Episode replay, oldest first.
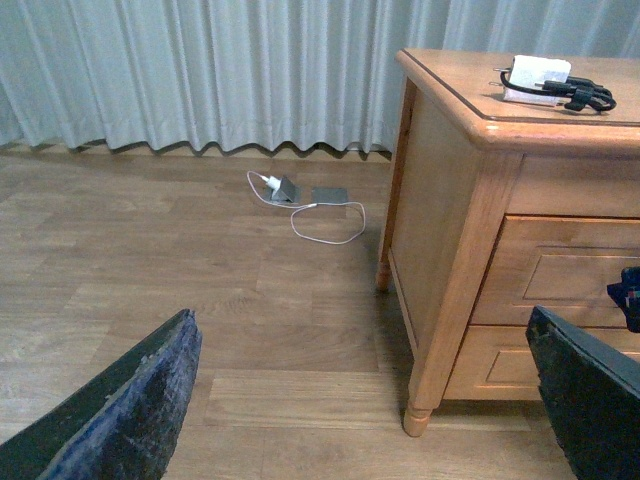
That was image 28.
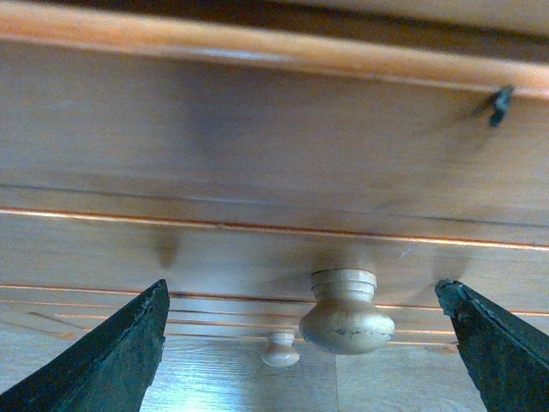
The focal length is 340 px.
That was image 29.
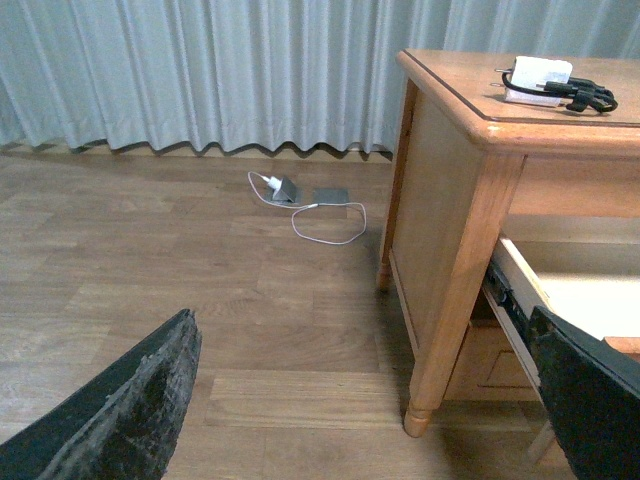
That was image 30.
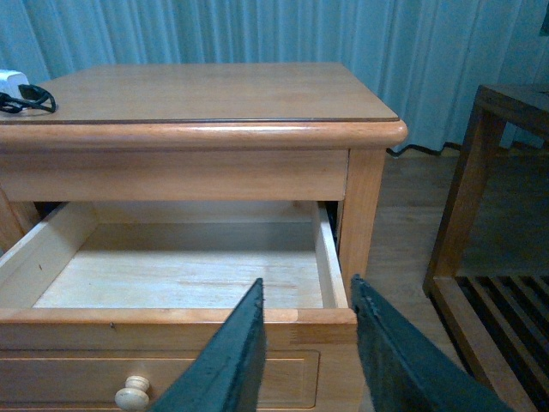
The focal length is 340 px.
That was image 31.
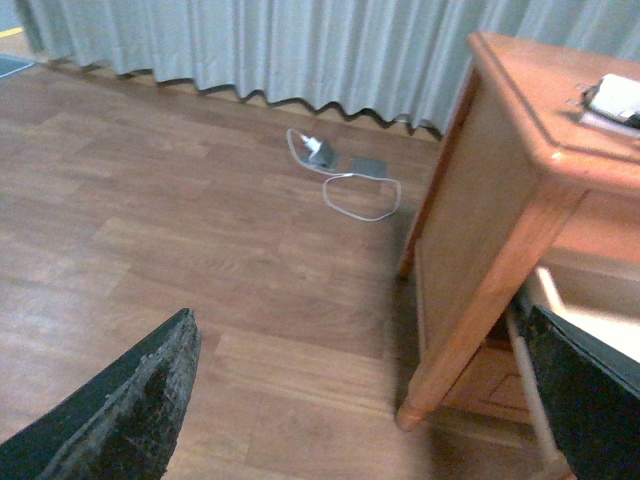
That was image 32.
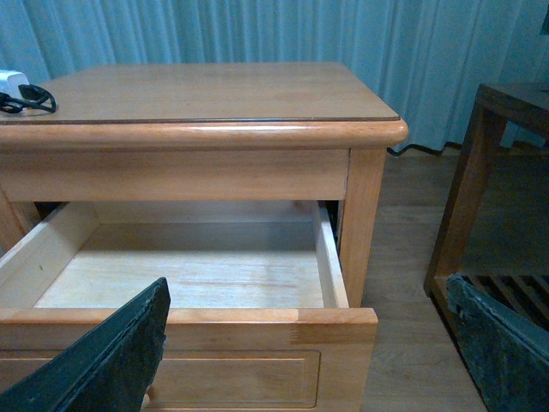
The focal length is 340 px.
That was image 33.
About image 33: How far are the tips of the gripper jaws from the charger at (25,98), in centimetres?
Approximately 38.4 cm.
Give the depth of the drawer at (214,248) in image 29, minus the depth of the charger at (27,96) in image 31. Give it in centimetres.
-26.6 cm.
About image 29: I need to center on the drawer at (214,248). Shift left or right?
Left.
